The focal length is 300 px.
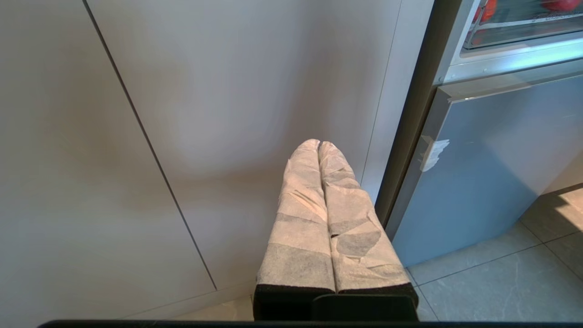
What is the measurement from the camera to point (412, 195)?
30.80 inches

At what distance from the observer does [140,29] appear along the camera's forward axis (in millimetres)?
407

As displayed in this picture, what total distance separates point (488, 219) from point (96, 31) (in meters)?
1.243

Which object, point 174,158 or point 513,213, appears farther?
point 513,213

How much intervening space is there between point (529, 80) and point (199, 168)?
0.723 metres

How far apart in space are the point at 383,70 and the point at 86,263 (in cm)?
78.6

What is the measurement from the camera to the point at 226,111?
53.6 cm

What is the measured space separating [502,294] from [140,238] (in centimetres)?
124.6

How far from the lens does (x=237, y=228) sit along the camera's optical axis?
792mm

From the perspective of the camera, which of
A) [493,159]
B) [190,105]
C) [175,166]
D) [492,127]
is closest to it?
[190,105]

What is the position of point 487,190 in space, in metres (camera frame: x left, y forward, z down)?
(-0.597, 0.895, 0.075)

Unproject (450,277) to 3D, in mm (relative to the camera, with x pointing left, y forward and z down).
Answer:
(-622, 1148, 432)

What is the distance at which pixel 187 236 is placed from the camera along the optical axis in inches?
29.49

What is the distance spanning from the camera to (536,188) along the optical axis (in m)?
1.015

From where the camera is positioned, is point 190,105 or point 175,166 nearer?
point 190,105

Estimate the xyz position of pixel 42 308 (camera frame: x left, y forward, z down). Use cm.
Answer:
(62.8, 76.5, 36.4)

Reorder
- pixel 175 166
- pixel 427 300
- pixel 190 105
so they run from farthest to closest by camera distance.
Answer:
pixel 427 300 → pixel 175 166 → pixel 190 105

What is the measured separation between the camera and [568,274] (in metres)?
1.156

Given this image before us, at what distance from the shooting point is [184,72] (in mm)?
465

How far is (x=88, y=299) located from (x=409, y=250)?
3.232 feet

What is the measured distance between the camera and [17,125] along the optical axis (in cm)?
44.3

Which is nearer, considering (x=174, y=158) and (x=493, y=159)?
(x=174, y=158)

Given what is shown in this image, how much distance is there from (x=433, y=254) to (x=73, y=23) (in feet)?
4.054
